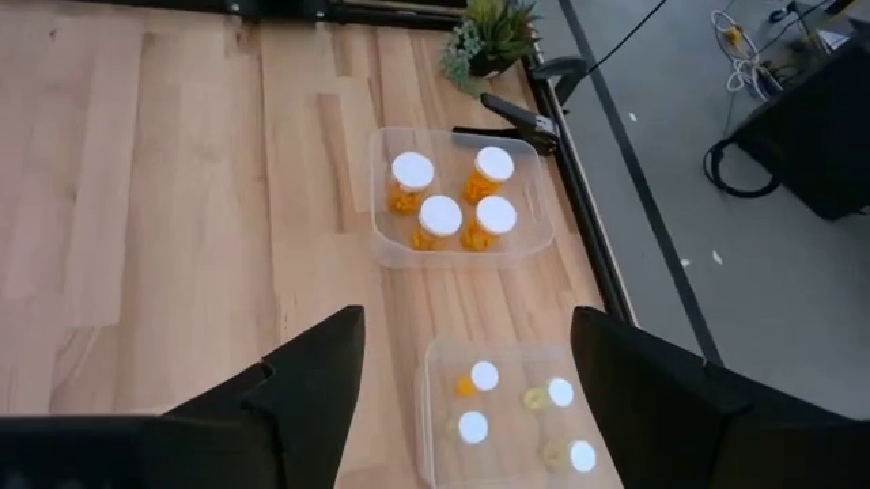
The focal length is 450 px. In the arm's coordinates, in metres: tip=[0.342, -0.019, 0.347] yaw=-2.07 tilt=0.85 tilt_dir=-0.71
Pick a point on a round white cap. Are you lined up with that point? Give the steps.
Round white cap: at (494, 162)
Spot straight below the gripper: (357, 433)
Gap right in the image ≈ 0.126 m
Gap up in the image ≈ 0.286 m
Image right, in the arm's axes = (cos(yaw), sin(yaw)) = (cos(-2.07), sin(-2.07)) = (-0.479, -0.878)
Image up, in the arm's axes = (-sin(yaw), cos(yaw)) = (0.878, -0.479)
Move = gap right * image right + gap up * image up = 0.126 * (-0.479, -0.878) + 0.286 * (0.878, -0.479) = (0.191, -0.248) m
Target = tip + move = (0.342, -0.019) + (0.191, -0.248) = (0.533, -0.267) m
Length of the move = sqrt(0.191^2 + (-0.248)^2) = 0.313 m
Lined up (within 0.02 m)? 0.313 >= 0.02, so no
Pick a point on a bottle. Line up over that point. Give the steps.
Bottle: at (412, 169)
Spot straight below the gripper: (357, 433)
Gap right in the image ≈ 0.031 m
Gap up in the image ≈ 0.258 m
Image right, in the arm's axes = (cos(yaw), sin(yaw)) = (cos(-2.07), sin(-2.07)) = (-0.479, -0.878)
Image up, in the arm's axes = (-sin(yaw), cos(yaw)) = (0.878, -0.479)
Move = gap right * image right + gap up * image up = 0.031 * (-0.479, -0.878) + 0.258 * (0.878, -0.479) = (0.212, -0.151) m
Target = tip + move = (0.342, -0.019) + (0.212, -0.151) = (0.554, -0.170) m
Length of the move = sqrt(0.212^2 + (-0.151)^2) = 0.260 m
Lined up to begin with (within 0.02 m)? 0.260 >= 0.02, so no
